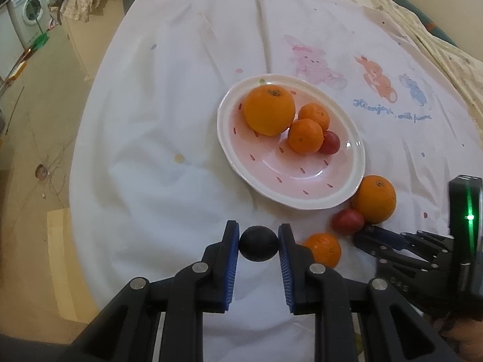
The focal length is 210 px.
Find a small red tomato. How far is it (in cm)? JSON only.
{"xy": [330, 143], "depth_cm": 25.1}
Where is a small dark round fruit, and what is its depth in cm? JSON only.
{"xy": [259, 246], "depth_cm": 10.4}
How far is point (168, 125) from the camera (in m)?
0.203
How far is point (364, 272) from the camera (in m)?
0.200
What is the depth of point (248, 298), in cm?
16.5
